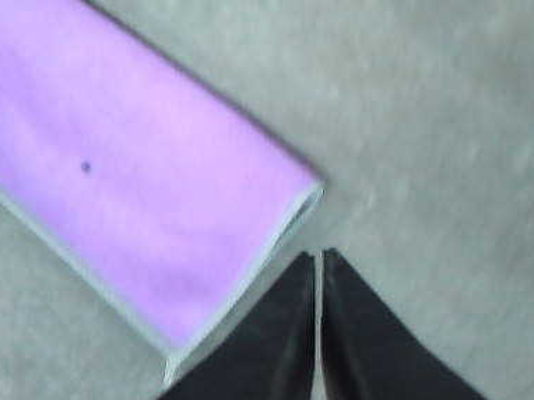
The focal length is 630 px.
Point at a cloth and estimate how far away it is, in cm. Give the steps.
Pixel: (157, 189)
Opposite edges: (18, 214), (164, 57)
Apparent size = √((164 − 18)² + (214 − 57)²) = 214 px
Actual size ≈ 11.6 cm
Depth = focal length × actual size ÷ apparent size = 630 × 11.6 ÷ 214 = 34.1 cm
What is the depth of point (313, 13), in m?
0.374
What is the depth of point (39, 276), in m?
0.337
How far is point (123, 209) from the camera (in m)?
0.341
